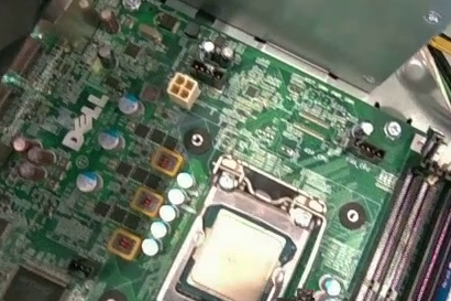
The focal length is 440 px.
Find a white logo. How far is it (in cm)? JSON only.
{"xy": [74, 139], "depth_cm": 18.5}
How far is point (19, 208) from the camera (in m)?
0.178
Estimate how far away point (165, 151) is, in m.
0.181
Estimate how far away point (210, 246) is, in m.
0.178
